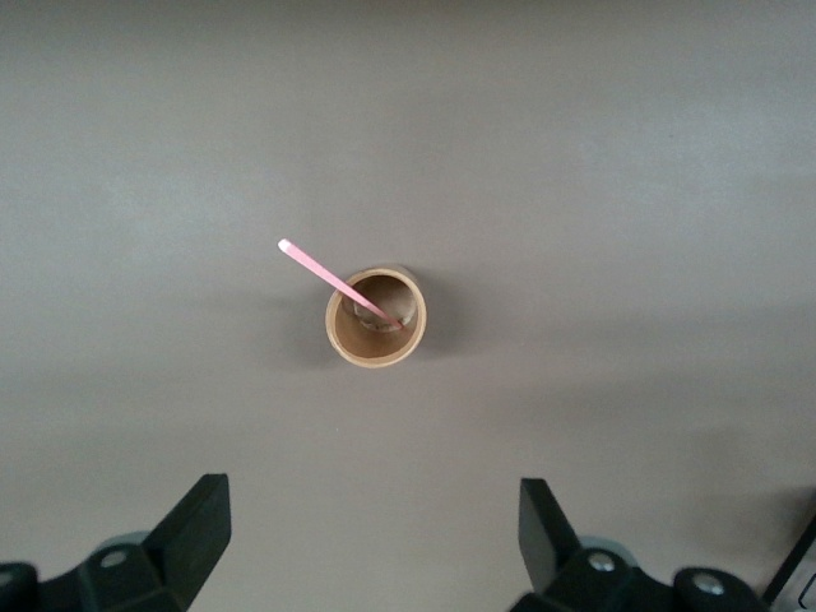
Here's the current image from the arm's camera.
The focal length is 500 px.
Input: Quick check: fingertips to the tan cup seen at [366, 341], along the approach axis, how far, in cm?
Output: 29.9
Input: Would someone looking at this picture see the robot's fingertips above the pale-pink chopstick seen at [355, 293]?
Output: No.
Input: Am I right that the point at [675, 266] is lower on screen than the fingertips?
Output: No.
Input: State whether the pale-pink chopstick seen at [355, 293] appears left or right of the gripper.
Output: left
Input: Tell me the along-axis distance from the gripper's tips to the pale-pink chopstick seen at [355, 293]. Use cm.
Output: 24.1
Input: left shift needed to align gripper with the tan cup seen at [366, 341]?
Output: Yes.
